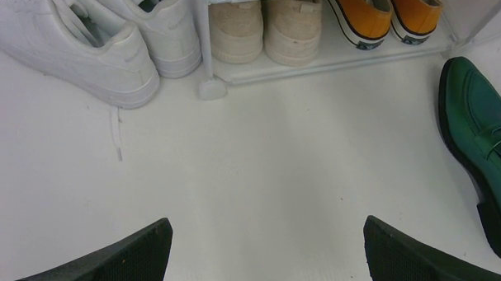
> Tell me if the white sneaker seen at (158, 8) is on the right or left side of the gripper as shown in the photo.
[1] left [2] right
[1]
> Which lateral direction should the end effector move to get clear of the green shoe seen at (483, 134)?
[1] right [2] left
[2]
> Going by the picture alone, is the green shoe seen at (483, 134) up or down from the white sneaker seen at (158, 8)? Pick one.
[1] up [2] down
[2]
